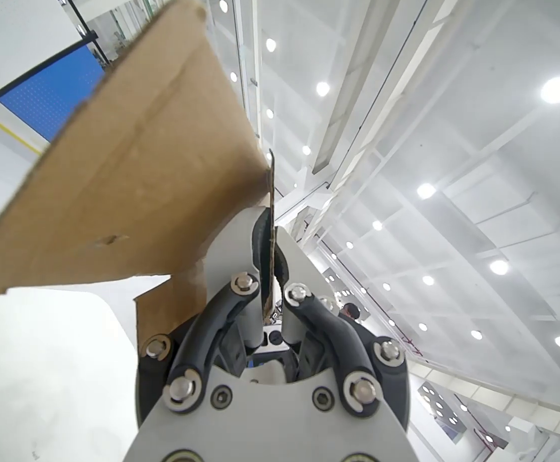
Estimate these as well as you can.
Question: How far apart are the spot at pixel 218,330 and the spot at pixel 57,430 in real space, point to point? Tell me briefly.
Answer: ~37.3 centimetres

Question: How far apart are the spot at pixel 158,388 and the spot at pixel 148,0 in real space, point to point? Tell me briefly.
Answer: ~589.1 centimetres

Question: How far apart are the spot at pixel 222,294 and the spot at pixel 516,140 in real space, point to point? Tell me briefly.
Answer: ~344.6 centimetres

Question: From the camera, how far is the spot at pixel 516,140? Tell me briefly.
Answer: Estimated at 234.9 centimetres.

